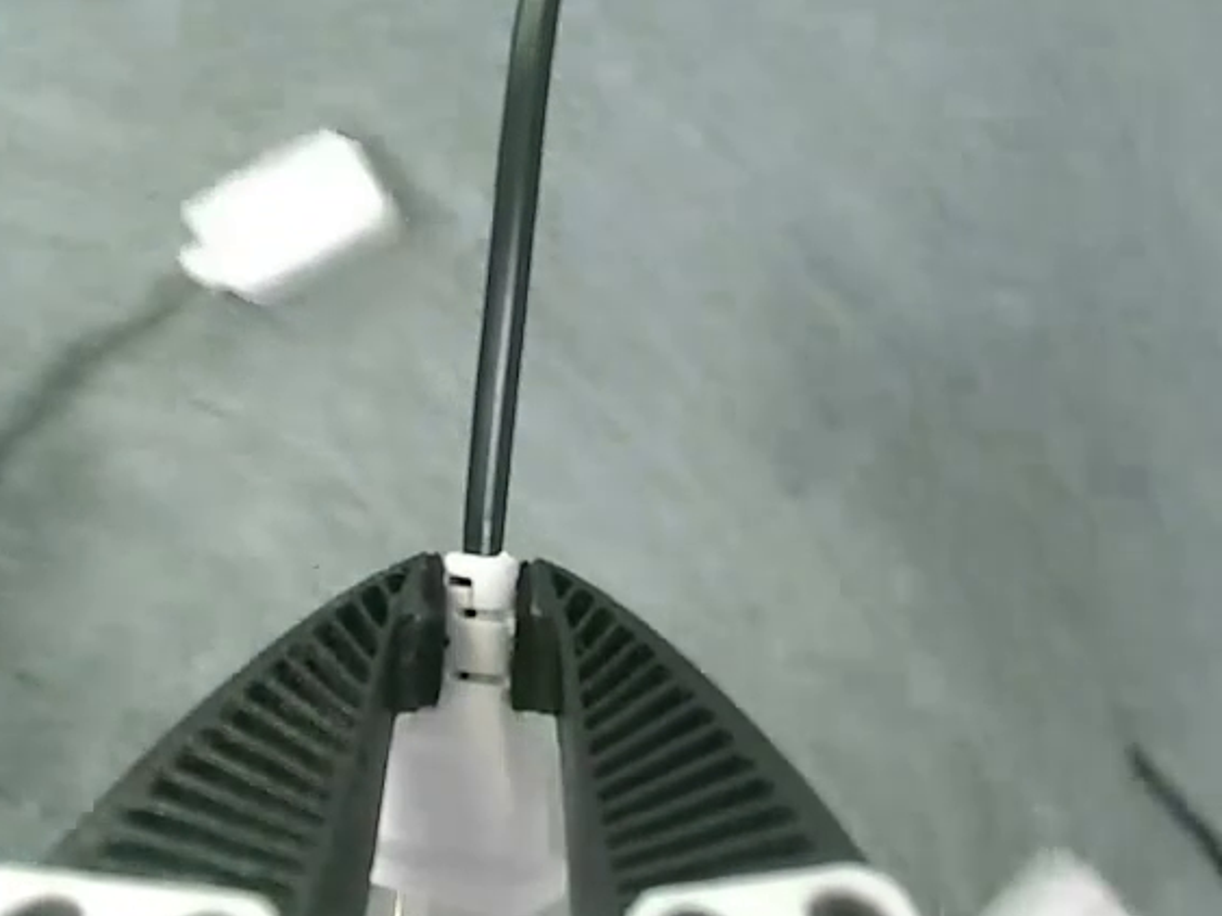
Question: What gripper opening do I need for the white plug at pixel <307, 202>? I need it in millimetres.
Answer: Approximately 36 mm.

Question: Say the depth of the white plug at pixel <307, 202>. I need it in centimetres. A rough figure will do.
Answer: It's roughly 29 cm from the lens.

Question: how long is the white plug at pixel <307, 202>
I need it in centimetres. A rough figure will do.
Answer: Maybe 6 cm.

